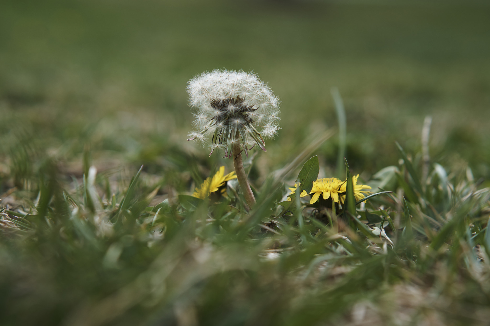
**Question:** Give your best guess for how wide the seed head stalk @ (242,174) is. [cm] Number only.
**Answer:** 0.4

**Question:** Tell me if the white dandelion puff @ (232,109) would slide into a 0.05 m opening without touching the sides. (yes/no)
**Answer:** yes

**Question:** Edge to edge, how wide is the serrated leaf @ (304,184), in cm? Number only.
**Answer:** 0.7

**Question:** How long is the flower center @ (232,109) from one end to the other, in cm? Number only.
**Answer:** 1.7

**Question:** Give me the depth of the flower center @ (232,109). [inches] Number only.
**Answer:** 5.6

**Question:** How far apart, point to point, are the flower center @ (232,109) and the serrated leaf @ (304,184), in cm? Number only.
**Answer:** 4.5

